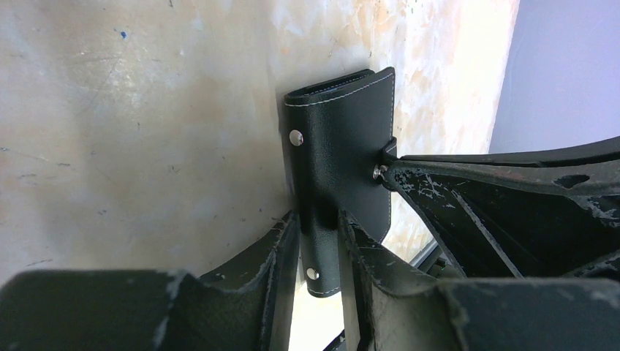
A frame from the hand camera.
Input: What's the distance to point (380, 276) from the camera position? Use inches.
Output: About 2.9 in.
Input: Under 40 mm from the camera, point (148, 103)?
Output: no
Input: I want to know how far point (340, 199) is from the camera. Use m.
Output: I'd estimate 0.153 m.
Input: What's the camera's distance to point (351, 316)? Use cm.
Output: Roughly 9.8 cm from the viewpoint.
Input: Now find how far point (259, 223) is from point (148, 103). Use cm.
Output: The distance is about 6.7 cm.
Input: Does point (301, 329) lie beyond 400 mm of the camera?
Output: no
